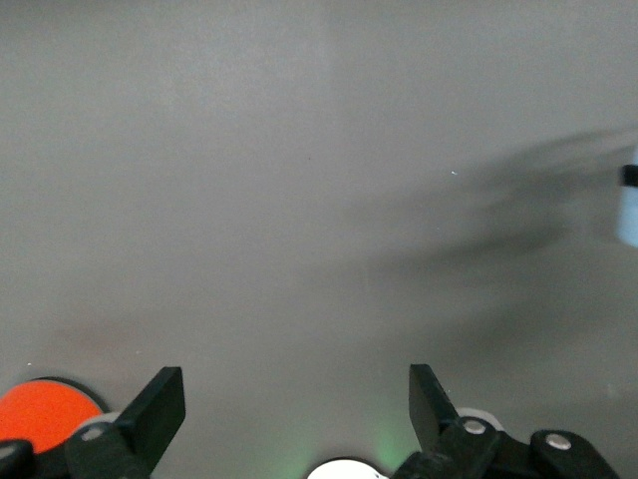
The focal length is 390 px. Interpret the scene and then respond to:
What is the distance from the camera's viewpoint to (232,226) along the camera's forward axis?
0.543 meters

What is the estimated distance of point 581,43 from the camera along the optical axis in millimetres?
458

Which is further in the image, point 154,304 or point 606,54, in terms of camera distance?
point 154,304

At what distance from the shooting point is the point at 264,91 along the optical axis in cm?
48.7

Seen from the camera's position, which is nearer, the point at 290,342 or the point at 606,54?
the point at 606,54

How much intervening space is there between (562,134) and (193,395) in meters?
0.668

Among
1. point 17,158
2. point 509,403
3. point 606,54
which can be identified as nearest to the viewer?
point 606,54

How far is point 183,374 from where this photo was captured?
2.048 ft

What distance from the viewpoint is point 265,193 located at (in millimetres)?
527

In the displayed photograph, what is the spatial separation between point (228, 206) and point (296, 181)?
0.101 metres

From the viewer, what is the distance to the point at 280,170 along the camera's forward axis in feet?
1.695

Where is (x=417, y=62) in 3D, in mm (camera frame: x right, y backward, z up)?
(116, -470, 222)

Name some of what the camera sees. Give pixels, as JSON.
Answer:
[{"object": "cup", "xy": [628, 210]}]

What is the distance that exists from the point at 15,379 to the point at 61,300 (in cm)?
18.3

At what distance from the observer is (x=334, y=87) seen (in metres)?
0.482

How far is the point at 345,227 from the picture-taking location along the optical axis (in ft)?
1.766

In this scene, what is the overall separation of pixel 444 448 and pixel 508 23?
51.3cm

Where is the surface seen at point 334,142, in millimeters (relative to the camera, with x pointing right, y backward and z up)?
(16, -503, 132)
